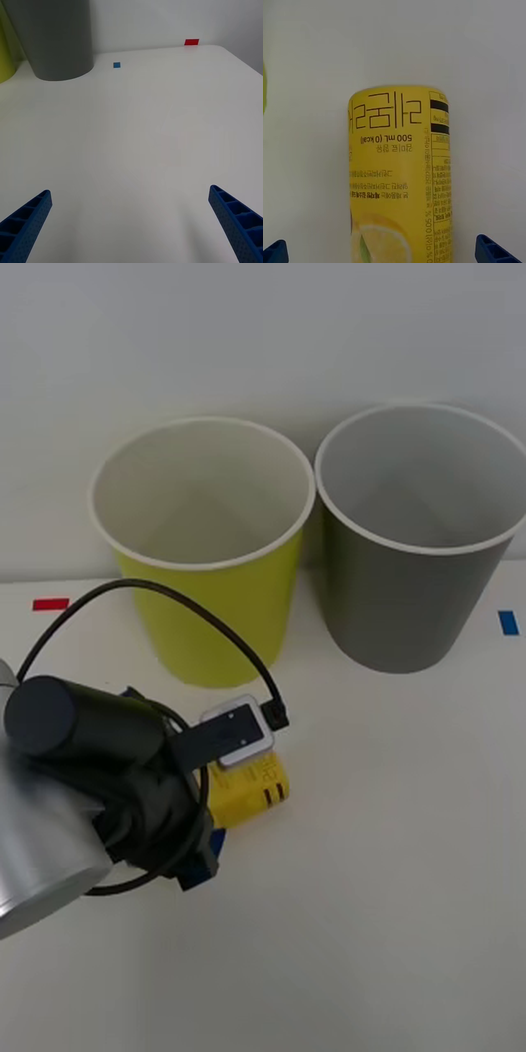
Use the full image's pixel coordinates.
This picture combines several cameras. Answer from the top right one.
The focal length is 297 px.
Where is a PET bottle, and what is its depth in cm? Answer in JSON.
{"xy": [396, 220], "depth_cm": 15.9}
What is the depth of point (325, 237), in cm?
23.7
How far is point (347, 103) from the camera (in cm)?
23.5
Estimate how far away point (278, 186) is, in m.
0.249
